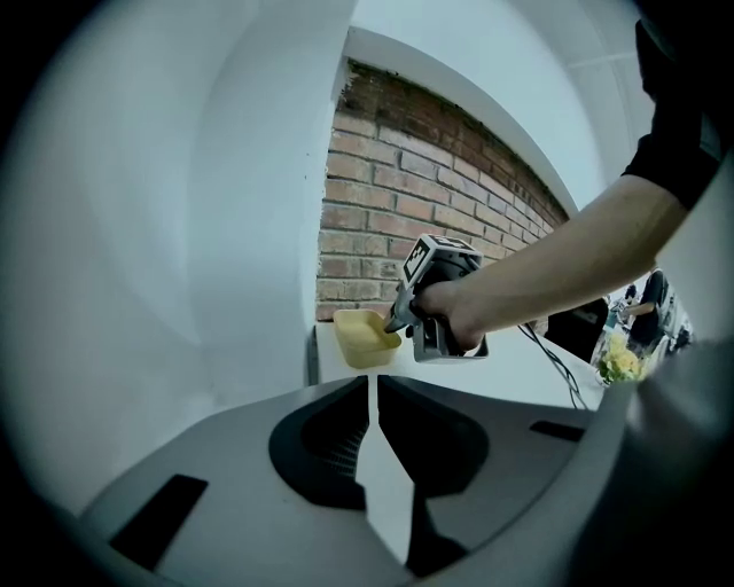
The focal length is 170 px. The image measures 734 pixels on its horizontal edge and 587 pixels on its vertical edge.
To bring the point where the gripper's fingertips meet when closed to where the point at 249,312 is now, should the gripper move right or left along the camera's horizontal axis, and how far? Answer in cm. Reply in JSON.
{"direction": "left", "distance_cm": 17.2}

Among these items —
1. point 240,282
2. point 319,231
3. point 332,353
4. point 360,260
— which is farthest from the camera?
point 360,260

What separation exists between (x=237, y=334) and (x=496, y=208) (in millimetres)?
827

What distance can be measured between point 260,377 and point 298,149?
0.341 meters

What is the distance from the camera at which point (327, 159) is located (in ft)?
1.102

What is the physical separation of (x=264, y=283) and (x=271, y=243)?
0.053 meters

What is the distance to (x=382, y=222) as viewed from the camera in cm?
42.2

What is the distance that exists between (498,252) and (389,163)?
54.4cm

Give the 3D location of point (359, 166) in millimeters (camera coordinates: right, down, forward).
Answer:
(-22, -298, 361)

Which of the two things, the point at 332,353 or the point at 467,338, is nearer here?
the point at 467,338

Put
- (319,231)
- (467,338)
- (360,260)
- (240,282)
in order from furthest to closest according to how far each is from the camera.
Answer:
(360,260) > (319,231) > (240,282) > (467,338)

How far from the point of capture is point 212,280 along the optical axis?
178 millimetres

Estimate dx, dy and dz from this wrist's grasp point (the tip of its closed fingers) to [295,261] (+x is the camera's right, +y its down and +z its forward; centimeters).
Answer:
(-10.4, -9.2, 10.4)

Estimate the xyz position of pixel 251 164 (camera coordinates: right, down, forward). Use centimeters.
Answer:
(-13.9, -15.1, 15.5)

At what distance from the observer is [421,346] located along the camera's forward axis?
192 millimetres

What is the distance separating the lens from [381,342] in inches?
15.44

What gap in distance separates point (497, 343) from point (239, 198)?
2.236 feet

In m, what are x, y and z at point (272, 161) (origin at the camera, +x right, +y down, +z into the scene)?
(-0.115, -0.157, 0.163)

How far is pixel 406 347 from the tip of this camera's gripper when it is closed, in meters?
0.310

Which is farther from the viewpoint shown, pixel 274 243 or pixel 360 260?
pixel 360 260

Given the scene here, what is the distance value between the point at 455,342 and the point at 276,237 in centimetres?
24.6

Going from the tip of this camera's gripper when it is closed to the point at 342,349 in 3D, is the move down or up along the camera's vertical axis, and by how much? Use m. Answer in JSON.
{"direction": "down", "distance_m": 0.065}

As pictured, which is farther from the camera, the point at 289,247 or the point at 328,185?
the point at 328,185

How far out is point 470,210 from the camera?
0.495 m

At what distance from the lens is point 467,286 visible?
16.6cm

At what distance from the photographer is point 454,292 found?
176 mm

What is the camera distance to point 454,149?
0.412m
